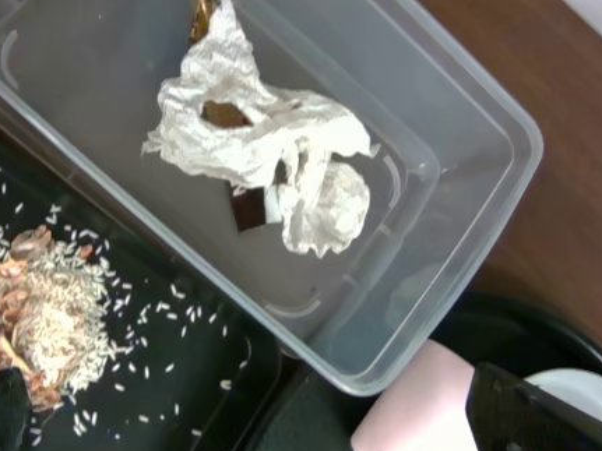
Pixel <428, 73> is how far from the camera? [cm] 28.7 cm
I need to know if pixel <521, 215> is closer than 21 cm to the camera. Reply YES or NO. NO
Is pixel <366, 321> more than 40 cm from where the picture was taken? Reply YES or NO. NO
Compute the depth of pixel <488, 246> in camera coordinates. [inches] 9.7 in
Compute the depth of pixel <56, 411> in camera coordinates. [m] 0.259 m
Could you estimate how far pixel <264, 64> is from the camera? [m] 0.337 m
